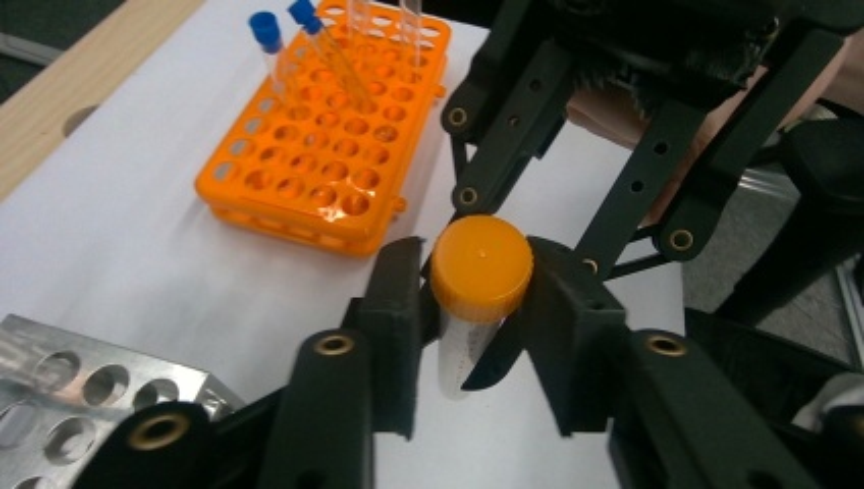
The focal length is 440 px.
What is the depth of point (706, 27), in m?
0.10
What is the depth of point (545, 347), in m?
0.09
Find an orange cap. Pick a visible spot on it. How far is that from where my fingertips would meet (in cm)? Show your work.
Where the fingertips would meet: pixel (472, 270), depth ≈ 11.2 cm
Orange cap: pixel (481, 253), depth ≈ 9.1 cm
Forward = object depth - fingertip depth = 9.1 - 11.2 = -2.1 cm
Right of the fingertips ≈ 0.0 cm
Down from the fingertips ≈ -0.5 cm
Total distance = √(forward² + right² + down²) = √((-2.1)² + 0.0² + (-0.5)²) = 2.2 cm
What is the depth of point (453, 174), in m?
0.37
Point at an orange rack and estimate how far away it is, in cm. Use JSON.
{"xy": [300, 176], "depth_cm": 29.5}
